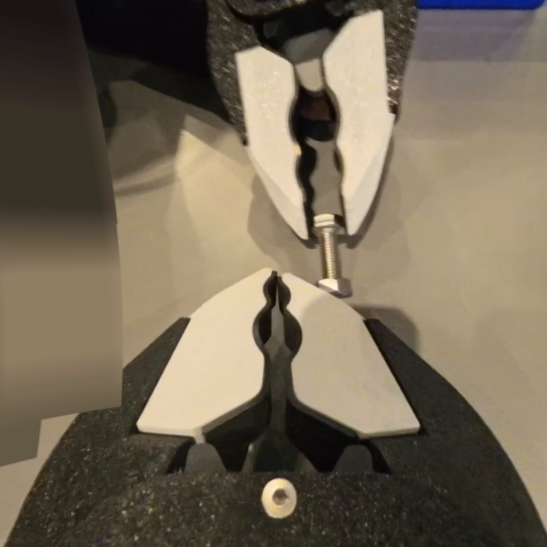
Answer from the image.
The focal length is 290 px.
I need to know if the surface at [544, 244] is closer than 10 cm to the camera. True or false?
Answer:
false
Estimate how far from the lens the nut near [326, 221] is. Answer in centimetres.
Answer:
15.0 cm
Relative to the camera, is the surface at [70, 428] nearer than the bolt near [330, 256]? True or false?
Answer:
true
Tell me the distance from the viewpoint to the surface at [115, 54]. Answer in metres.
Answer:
0.285 m
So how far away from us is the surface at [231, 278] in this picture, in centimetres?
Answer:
17.3 cm
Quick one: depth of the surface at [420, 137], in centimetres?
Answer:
22.1 cm
